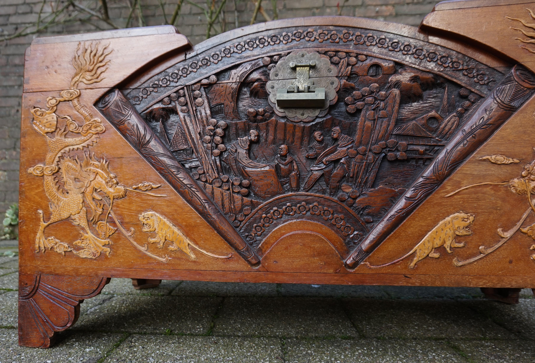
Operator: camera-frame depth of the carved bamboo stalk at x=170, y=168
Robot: ~64.8cm
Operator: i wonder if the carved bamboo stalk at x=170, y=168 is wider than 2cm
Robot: Yes
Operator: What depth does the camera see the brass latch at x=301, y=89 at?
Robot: ~62.4cm
